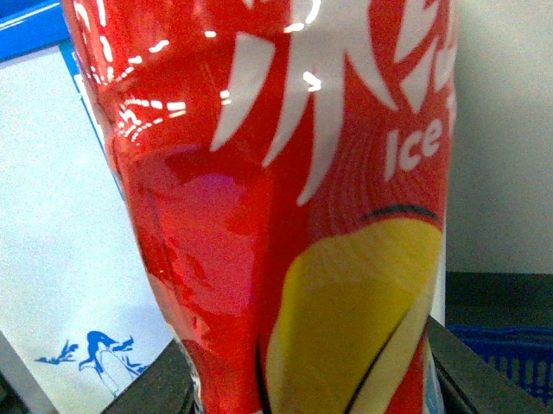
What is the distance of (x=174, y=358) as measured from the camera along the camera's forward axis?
0.073 m

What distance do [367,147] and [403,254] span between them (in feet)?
0.070

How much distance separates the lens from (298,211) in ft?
0.194

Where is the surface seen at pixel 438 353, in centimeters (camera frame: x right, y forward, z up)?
(3.4, 7.1, -3.0)

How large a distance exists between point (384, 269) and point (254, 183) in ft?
0.096

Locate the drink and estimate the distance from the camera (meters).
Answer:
(285, 216), 0.059 meters

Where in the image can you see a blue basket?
[510,354]

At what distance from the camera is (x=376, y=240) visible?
0.063 meters

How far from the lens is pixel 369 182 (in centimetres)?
6.2

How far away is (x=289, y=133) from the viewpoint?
5.8 centimetres

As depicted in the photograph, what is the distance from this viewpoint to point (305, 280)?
0.202 ft

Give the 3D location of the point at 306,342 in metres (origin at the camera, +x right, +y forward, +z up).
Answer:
(0.005, 0.064, -0.025)

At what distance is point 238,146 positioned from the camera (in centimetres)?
5.8

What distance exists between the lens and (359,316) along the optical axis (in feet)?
0.213
